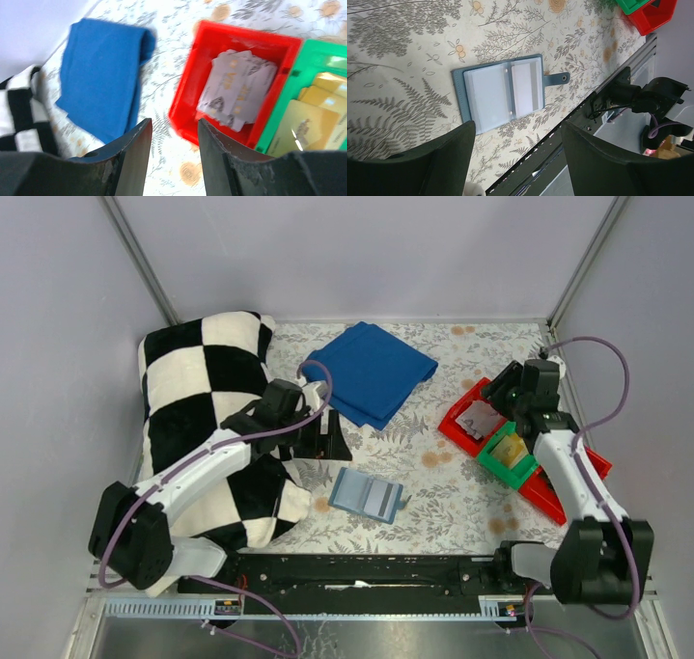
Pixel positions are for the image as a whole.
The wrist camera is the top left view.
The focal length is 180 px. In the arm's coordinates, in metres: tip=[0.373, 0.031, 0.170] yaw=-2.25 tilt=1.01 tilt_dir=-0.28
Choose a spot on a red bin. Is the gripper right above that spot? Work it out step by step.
Red bin: at (245, 30)
Spot straight below the gripper: (225, 112)
Error right in the picture: about 0.042 m
Error up in the picture: about 0.099 m
Picture right, in the arm's axes = (cos(yaw), sin(yaw)) = (cos(-2.25), sin(-2.25)) = (-0.628, -0.778)
Picture up, in the arm's axes = (-sin(yaw), cos(yaw)) = (0.778, -0.628)
Move = error right * picture right + error up * picture up = 0.042 * (-0.628, -0.778) + 0.099 * (0.778, -0.628) = (0.051, -0.095) m
New position = tip + move = (0.373, 0.031) + (0.051, -0.095) = (0.424, -0.064) m
Length of the move = sqrt(0.051^2 + (-0.095)^2) = 0.108 m
Lined up (within 0.02 m)? 0.108 >= 0.02, so no
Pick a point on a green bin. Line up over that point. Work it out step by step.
Green bin: at (315, 46)
Spot straight below the gripper: (225, 112)
Error right in the picture: about 0.106 m
Error up in the picture: about 0.069 m
Picture right, in the arm's axes = (cos(yaw), sin(yaw)) = (cos(-2.25), sin(-2.25)) = (-0.628, -0.778)
Picture up, in the arm's axes = (-sin(yaw), cos(yaw)) = (0.778, -0.628)
Move = error right * picture right + error up * picture up = 0.106 * (-0.628, -0.778) + 0.069 * (0.778, -0.628) = (-0.013, -0.126) m
New position = tip + move = (0.373, 0.031) + (-0.013, -0.126) = (0.360, -0.095) m
Length of the move = sqrt((-0.013)^2 + (-0.126)^2) = 0.127 m
Lined up to begin with (within 0.02 m)? 0.127 >= 0.02, so no
